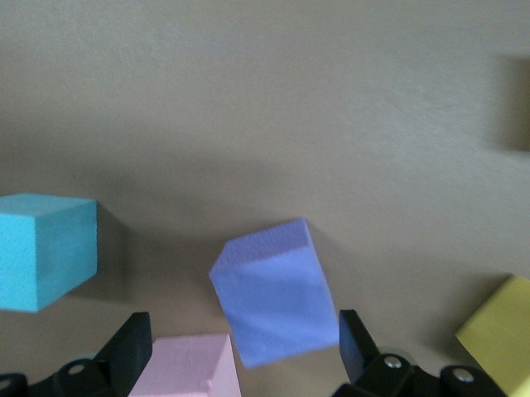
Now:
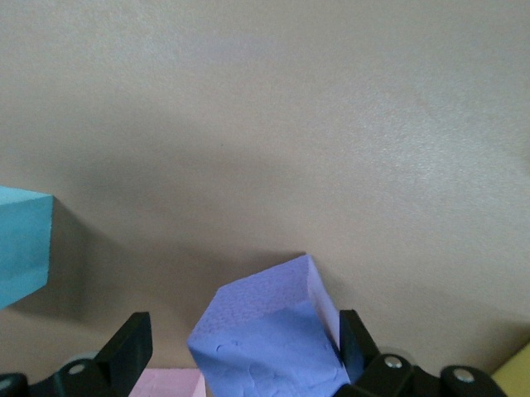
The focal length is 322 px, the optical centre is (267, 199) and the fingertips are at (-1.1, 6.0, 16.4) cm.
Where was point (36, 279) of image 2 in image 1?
[88, 269]
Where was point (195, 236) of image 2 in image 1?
[211, 226]
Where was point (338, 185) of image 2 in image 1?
[326, 171]
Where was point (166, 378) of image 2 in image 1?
[200, 341]
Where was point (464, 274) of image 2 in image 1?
[438, 237]
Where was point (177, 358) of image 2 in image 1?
[207, 325]
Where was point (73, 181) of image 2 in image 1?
[111, 188]
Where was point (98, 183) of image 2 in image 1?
[131, 187]
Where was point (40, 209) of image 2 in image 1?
[87, 212]
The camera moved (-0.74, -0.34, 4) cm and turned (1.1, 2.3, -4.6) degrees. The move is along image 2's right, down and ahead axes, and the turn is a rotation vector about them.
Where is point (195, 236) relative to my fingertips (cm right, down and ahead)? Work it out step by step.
Match in image 1: (211, 226)
Lens distortion: small
Corrected for the turn = (211, 226) rotated by (-1.1, -2.3, 4.6) degrees = (195, 227)
Disparity in y = 227 - 236 = -9 px, too small to triangulate
Depth by eye ≈ 19.0 cm
Right of the camera = (x - centre x) · depth / focal length = (195 - 267) · 19.0 / 322 = -4.2 cm
Down from the camera = (y - centre y) · depth / focal length = (236 - 199) · 19.0 / 322 = 2.2 cm
From the fingertips = (right, down, depth) - fingertips = (-4.2, 2.2, 19.0) - (-1.1, 6.0, 16.4) = (-3.1, -3.8, 2.6) cm
Between the fingers? no
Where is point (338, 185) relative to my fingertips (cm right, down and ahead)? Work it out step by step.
Match in image 1: (326, 171)
Lens distortion: small
Corrected for the turn = (326, 171) rotated by (-1.1, -2.3, 4.6) degrees = (314, 182)
Disparity in x = 314 - 338 = -24 px
Pixels from centre = 314 - 267 = 47 px
Depth = (focal length · move right - pixels from centre · move ahead) / disparity = (322 · (-0.74) - 47 · 4) / (-24) = (-238.28 - 188) / (-24) = -426.28 / (-24) = 17.8 cm
Right of the camera = (x - centre x) · depth / focal length = (338 - 267) · 17.8 / 322 = 3.9 cm
Down from the camera = (y - centre y) · depth / focal length = (185 - 199) · 17.8 / 322 = -0.8 cm
From the fingertips = (right, down, depth) - fingertips = (3.9, -0.8, 17.8) - (-1.1, 6.0, 16.4) = (5.0, -6.8, 1.4) cm
Between the fingers? no
